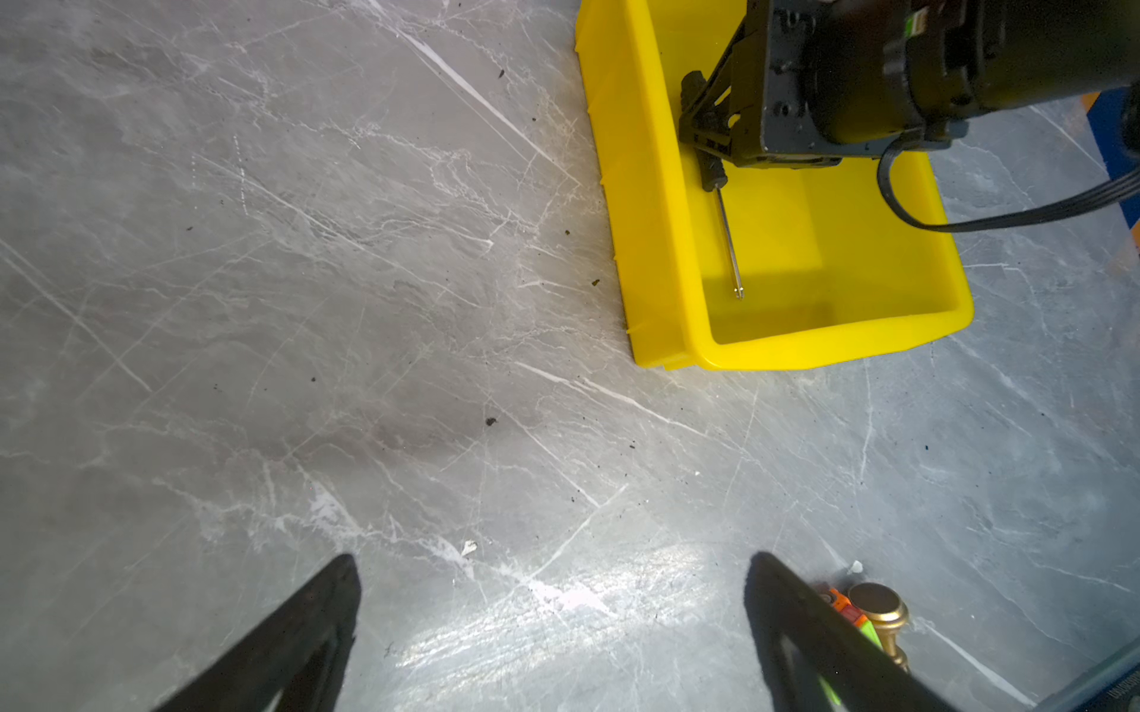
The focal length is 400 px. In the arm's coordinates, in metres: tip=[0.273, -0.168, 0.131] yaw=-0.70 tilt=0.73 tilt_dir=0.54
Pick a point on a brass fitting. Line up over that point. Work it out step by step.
Brass fitting: at (880, 609)
Where the gripper would land: (498, 504)
Error right in the image ≈ 0.217 m
Error up in the image ≈ -0.059 m
Image right, in the arm's axes = (cos(yaw), sin(yaw)) = (cos(-0.70), sin(-0.70)) = (0.765, -0.644)
Image up, in the arm's axes = (-sin(yaw), cos(yaw)) = (0.644, 0.765)
Move = error right × image right + error up × image up = 0.217 × (0.765, -0.644) + (-0.059) × (0.644, 0.765) = (0.128, -0.185) m
Goal = tip + move = (0.273, -0.168) + (0.128, -0.185) = (0.401, -0.353) m
Length of the move = √(0.128² + (-0.185)²) = 0.225 m
Lined up to begin with (within 0.02 m)? 0.225 ≥ 0.02, so no
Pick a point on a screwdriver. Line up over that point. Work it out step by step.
Screwdriver: at (713, 175)
Where the gripper would land: (498, 504)
Error right in the image ≈ 0.130 m
Error up in the image ≈ 0.190 m
Image right, in the arm's axes = (cos(yaw), sin(yaw)) = (cos(-0.70), sin(-0.70)) = (0.765, -0.644)
Image up, in the arm's axes = (-sin(yaw), cos(yaw)) = (0.644, 0.765)
Move = error right × image right + error up × image up = 0.130 × (0.765, -0.644) + 0.190 × (0.644, 0.765) = (0.222, 0.062) m
Goal = tip + move = (0.273, -0.168) + (0.222, 0.062) = (0.495, -0.106) m
Length of the move = √(0.222² + 0.062²) = 0.230 m
Lined up to begin with (within 0.02 m)? 0.230 ≥ 0.02, so no
